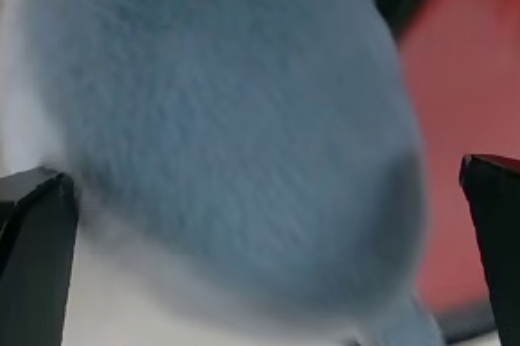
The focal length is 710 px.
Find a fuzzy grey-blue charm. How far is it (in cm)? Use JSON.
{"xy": [216, 129], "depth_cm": 9.3}
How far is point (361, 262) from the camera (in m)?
0.094
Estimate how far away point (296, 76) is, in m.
0.096
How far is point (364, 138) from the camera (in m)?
0.098
